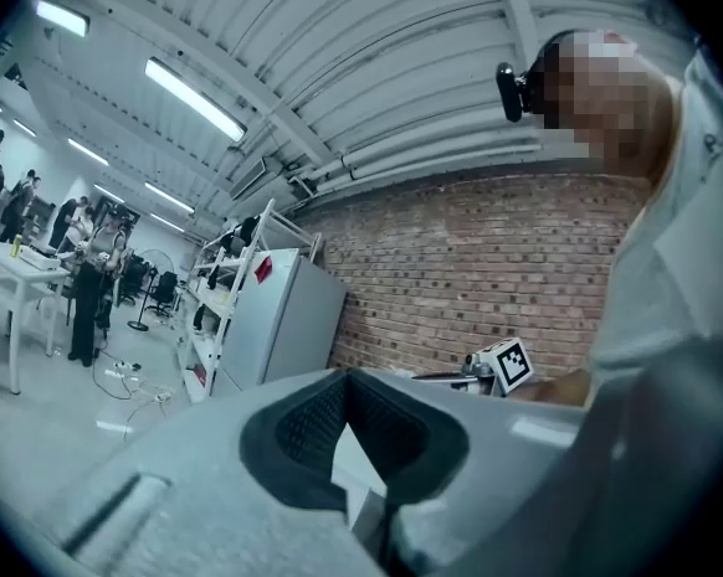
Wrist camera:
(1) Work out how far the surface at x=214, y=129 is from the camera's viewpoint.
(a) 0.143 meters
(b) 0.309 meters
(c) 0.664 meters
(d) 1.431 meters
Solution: d
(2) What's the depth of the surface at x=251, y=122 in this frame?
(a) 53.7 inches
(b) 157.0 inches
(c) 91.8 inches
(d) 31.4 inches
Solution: a
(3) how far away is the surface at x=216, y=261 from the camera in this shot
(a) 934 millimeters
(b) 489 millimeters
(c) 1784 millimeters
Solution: c
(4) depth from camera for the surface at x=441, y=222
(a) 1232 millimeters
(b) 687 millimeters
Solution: a
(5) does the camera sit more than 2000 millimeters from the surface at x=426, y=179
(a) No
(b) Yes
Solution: a
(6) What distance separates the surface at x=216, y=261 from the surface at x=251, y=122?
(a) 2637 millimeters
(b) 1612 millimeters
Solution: b
